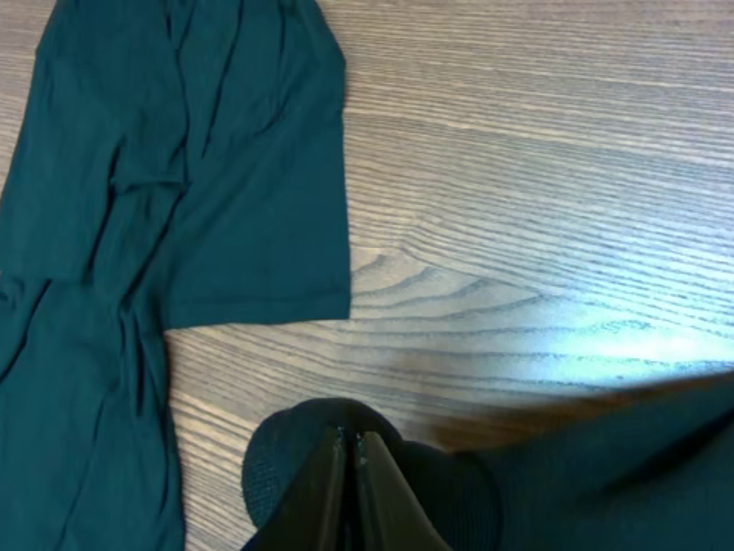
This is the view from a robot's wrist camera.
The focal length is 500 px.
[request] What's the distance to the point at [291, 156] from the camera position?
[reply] 13.0 inches.
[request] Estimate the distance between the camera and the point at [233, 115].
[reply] 13.7 inches.
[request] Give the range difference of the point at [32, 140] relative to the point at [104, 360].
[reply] 2.6 inches.
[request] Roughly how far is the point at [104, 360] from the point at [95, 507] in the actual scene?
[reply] 3.7 inches.
